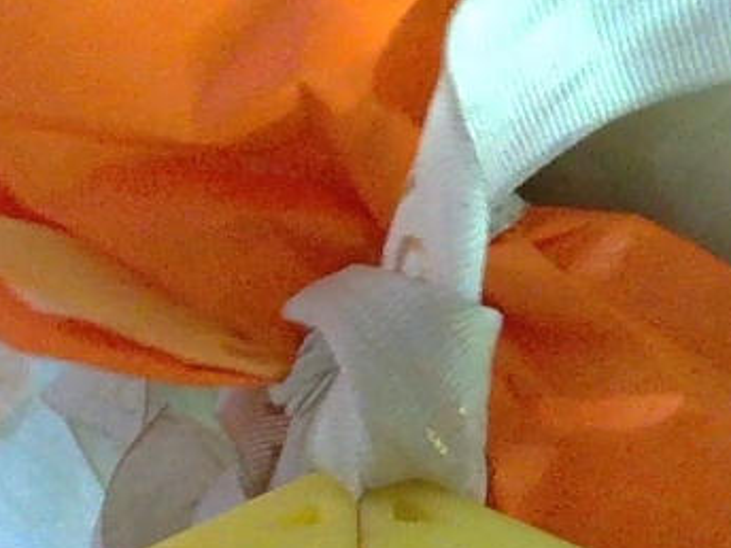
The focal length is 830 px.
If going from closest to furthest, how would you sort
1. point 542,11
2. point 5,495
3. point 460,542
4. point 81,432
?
point 460,542 < point 542,11 < point 81,432 < point 5,495

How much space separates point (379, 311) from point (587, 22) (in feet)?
0.145

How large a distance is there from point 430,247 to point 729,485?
4.7 cm

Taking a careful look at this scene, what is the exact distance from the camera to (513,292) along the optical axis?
10.6 cm

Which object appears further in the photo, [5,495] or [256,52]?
[5,495]

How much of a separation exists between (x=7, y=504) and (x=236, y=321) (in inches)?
14.14

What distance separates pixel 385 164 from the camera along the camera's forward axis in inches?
4.20

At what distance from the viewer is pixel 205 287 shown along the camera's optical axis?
0.117 meters

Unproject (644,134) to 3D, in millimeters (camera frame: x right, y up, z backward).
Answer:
(38, 19, -113)

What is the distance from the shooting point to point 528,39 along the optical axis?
3.93 inches

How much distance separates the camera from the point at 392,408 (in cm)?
9.0

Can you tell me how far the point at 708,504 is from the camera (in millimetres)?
104

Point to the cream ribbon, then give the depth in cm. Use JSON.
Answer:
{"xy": [392, 353], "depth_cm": 9.1}

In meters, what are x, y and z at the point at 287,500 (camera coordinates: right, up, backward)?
(-0.008, -0.022, -0.085)

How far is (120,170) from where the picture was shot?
0.110 m

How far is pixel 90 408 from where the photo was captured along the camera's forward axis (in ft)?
0.904

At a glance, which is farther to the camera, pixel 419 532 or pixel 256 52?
pixel 256 52

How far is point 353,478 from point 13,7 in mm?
72
